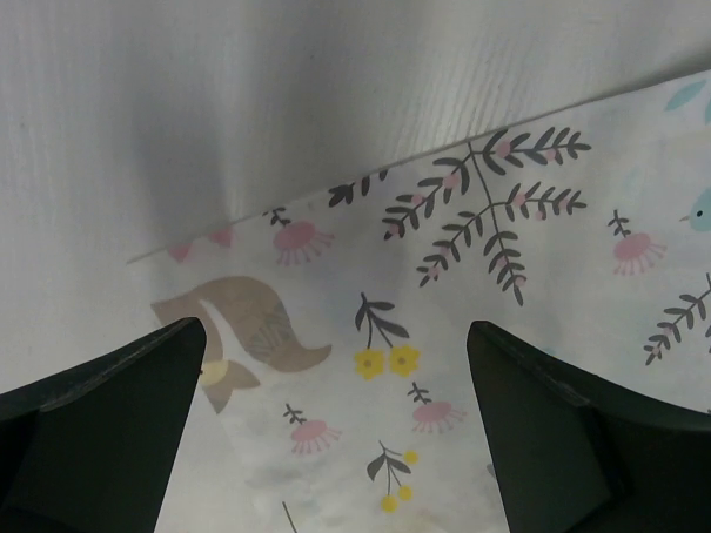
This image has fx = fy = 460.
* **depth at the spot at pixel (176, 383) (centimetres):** 12.8
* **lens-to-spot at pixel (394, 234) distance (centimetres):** 18.7
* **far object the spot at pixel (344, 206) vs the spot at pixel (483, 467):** spot at pixel (483, 467)
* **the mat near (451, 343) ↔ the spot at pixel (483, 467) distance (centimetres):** 7.3
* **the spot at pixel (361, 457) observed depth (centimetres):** 22.8
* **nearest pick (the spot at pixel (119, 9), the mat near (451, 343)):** spot at pixel (119, 9)
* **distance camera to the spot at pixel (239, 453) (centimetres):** 22.6
